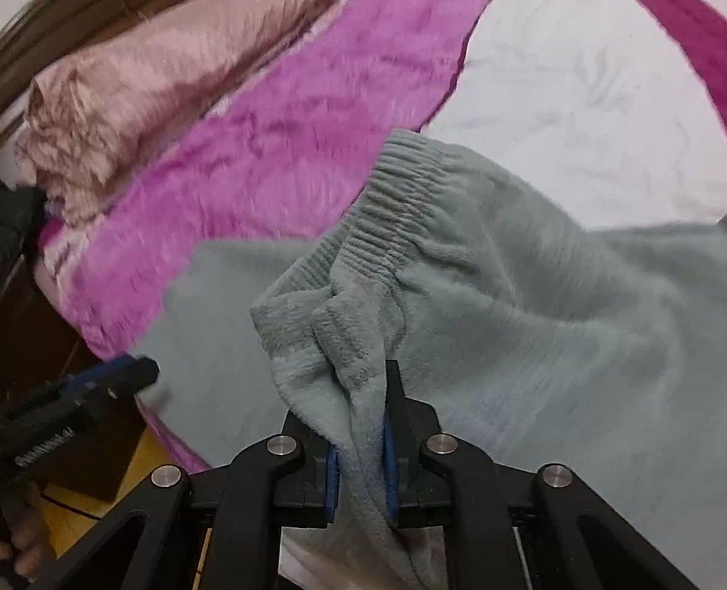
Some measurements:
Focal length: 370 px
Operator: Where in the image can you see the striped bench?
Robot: Not in the image.
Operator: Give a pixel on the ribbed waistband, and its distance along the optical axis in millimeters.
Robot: (x=403, y=196), 132 mm
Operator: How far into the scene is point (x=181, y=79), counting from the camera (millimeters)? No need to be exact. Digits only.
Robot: 490
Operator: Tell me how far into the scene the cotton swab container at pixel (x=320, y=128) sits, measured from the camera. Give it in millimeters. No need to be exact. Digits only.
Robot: No cotton swab container visible.
